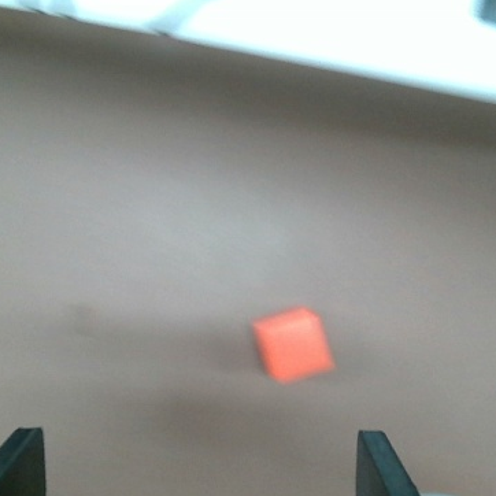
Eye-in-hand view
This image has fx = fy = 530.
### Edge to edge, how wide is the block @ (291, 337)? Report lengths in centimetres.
5.8

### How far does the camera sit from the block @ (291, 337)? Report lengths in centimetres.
45.5

